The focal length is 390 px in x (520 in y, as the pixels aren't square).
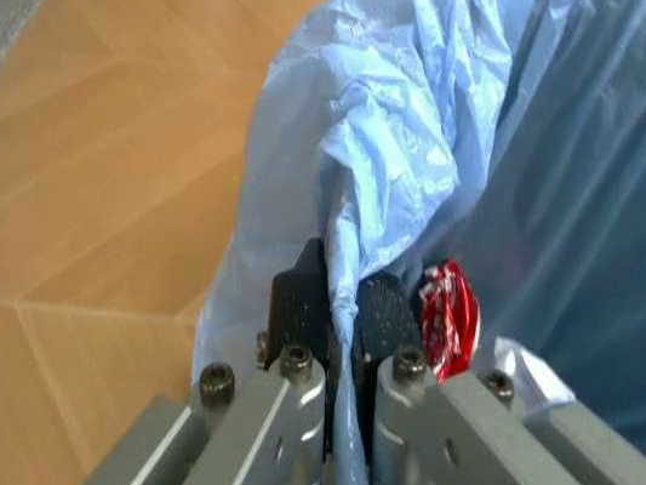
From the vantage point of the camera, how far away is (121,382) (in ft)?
1.37

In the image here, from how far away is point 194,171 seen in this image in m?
0.59

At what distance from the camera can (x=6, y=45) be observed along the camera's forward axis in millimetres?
687

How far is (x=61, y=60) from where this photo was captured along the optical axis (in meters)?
0.69

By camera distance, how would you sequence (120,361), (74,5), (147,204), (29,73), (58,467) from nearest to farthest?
(58,467)
(120,361)
(147,204)
(29,73)
(74,5)

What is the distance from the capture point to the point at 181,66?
2.357 feet

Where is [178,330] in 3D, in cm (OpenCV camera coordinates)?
(-17.3, 7.9, 45.8)

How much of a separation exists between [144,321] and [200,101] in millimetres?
336

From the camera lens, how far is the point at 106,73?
2.238 feet

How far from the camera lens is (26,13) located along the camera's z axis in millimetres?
744

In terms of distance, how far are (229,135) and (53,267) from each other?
0.30m

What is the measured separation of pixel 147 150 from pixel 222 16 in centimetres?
33.0

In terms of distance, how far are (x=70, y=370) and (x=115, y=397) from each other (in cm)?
5.9

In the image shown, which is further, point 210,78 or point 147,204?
point 210,78

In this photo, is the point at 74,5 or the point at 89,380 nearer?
the point at 89,380

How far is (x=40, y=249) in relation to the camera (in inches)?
19.32

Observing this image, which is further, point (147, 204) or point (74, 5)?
point (74, 5)

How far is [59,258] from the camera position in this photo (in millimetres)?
487

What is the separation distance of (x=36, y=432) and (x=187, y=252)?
8.81 inches

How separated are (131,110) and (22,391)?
375 mm

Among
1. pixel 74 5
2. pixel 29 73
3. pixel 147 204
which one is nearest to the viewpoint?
pixel 147 204

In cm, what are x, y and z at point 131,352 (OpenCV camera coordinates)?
(-22.1, 9.5, 43.6)

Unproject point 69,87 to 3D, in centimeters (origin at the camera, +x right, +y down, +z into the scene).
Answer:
(-43.5, -19.9, 65.3)
